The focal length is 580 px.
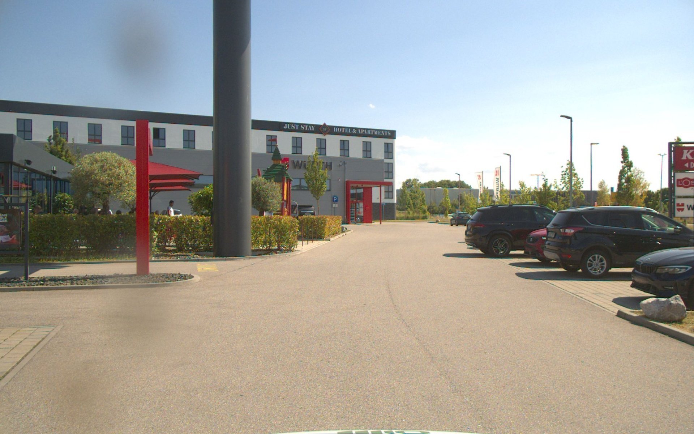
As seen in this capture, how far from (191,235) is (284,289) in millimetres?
9346

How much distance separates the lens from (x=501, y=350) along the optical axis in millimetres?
6566

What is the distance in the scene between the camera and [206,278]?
12.9 metres

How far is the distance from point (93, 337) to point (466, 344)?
14.9 ft

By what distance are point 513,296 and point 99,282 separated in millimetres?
8151

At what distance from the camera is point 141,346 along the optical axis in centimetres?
667

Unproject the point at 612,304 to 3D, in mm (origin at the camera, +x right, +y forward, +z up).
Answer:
(4542, 10207, -1514)

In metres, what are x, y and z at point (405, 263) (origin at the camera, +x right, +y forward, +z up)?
(1.56, 17.17, -1.39)

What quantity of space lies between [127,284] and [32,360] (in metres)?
5.51

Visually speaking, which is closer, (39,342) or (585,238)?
(39,342)

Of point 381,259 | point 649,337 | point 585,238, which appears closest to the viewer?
point 649,337

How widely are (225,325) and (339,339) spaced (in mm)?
1682

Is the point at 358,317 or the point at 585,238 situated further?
the point at 585,238

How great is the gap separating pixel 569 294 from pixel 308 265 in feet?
23.5

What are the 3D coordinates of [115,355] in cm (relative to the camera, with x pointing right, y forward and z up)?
(-256, 629, -146)

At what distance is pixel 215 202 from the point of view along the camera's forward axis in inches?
730

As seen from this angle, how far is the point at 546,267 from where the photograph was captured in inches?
647

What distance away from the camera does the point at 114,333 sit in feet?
24.1

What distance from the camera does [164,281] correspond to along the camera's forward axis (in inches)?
469

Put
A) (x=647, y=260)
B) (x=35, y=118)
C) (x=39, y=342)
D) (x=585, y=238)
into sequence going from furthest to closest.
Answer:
(x=35, y=118) > (x=585, y=238) > (x=647, y=260) > (x=39, y=342)

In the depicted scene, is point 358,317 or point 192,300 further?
point 192,300

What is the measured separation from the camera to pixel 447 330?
7667mm

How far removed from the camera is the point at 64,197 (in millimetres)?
27043
